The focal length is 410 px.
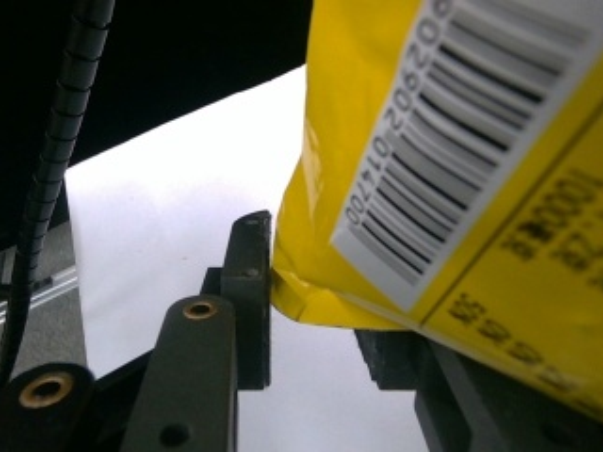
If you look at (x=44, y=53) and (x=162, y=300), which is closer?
(x=162, y=300)

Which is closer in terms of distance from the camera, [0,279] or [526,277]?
[526,277]

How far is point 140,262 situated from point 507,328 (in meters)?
0.260

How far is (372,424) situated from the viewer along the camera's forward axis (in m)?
0.183

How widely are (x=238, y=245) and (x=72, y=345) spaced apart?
117.8 cm

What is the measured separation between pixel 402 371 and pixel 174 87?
2.540 feet

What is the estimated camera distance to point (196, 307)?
0.075m

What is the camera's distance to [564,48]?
3.8cm

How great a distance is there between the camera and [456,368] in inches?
2.50

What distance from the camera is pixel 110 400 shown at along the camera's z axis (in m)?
0.063

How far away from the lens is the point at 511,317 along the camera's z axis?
2.09 inches

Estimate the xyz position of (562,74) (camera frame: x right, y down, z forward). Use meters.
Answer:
(0.024, -0.014, 0.039)

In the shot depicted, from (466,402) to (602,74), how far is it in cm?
4.4

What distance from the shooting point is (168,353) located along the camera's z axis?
0.062 metres

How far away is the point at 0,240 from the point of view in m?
1.148

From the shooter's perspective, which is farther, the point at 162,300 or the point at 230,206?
the point at 230,206

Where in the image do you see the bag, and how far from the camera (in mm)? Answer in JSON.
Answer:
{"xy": [481, 177], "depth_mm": 47}

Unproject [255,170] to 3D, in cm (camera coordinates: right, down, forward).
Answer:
(-3.6, -4.3, 31.6)
